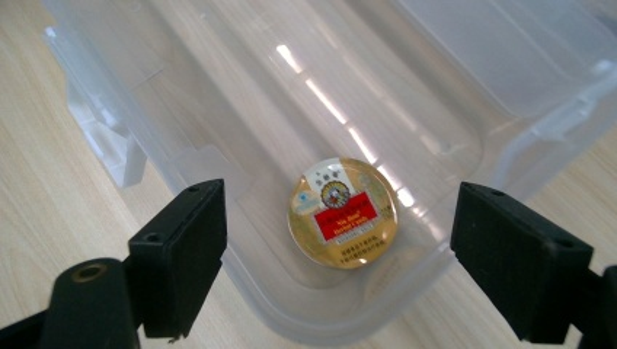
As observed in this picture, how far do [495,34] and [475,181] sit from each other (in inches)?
5.02

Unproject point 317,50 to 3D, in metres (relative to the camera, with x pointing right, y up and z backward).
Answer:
(0.008, 0.101, -0.256)

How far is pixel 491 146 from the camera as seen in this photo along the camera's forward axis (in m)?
0.238

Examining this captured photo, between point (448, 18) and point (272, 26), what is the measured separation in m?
0.147

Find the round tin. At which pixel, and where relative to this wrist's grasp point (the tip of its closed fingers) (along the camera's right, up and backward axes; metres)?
(344, 213), offset (0.014, -0.018, -0.085)

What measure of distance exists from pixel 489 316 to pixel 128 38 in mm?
343

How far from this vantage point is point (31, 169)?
23.3cm

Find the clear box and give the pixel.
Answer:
[240, 93]

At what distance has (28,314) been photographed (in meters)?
0.210

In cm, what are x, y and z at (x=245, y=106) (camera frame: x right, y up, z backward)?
(-4.9, 5.2, -24.5)

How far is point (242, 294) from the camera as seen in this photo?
214 mm

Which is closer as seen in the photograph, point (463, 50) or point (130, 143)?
point (130, 143)

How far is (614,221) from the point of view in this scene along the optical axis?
0.739ft

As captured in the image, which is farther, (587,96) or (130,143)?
(587,96)

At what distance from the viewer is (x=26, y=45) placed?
0.257 metres

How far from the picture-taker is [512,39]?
10.14 inches

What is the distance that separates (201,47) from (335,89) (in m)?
0.115

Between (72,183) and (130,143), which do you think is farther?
(72,183)

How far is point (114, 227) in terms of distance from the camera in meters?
0.224
